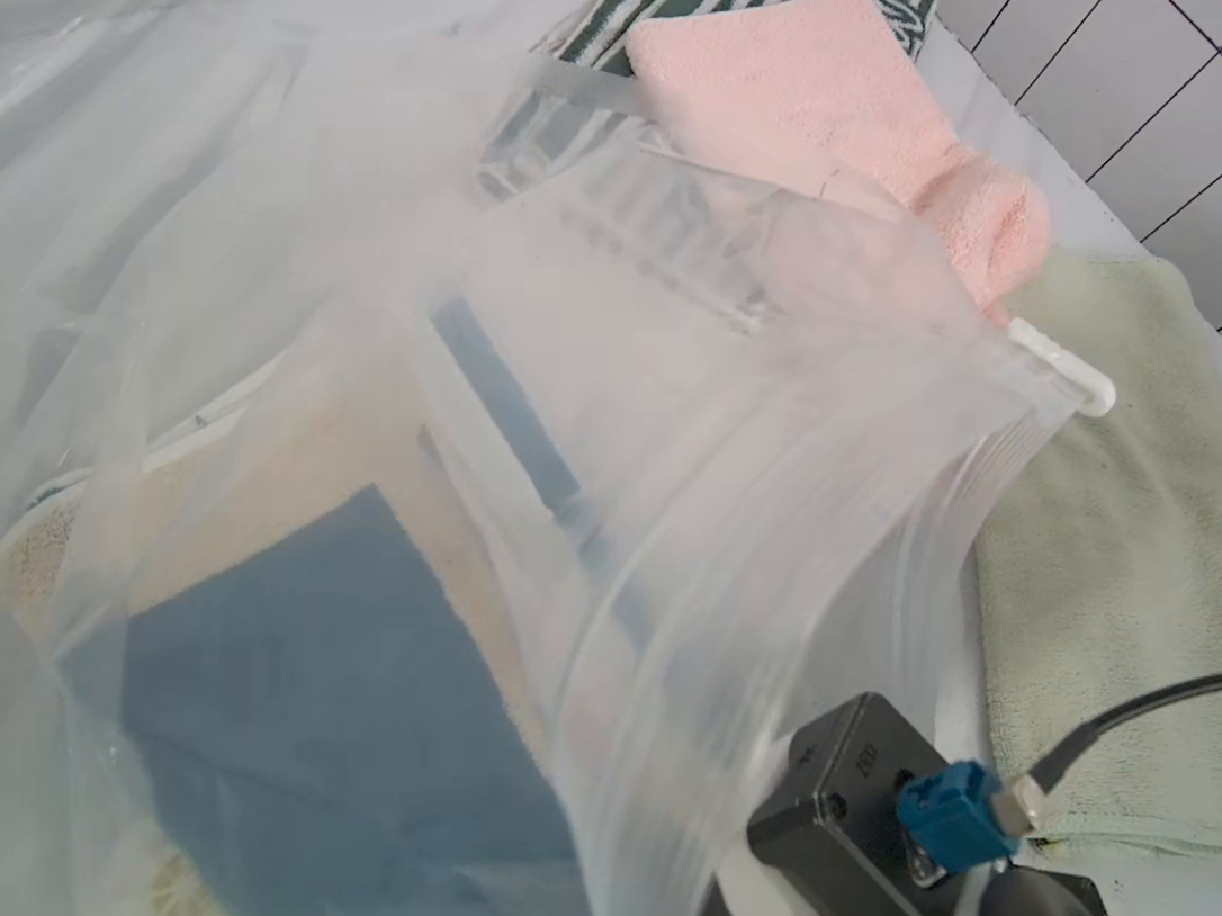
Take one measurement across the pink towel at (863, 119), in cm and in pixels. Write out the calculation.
Physical span ≈ 23.1 cm
Edges: (673, 18), (1047, 217)
Apparent span = sqrt((1047 - 673)^2 + (217 - 18)^2) = 424 px
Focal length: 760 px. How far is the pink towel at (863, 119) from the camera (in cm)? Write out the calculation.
Depth = focal length * physical span / apparent span = 760 * 23.1 / 424 = 41.4 cm
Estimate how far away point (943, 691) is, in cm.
35.1
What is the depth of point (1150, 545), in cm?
39.8
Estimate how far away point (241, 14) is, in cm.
39.1
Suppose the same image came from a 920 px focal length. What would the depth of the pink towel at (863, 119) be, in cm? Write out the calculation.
Depth = focal length * physical span / apparent span = 920 * 23.1 / 424 = 50.1 cm
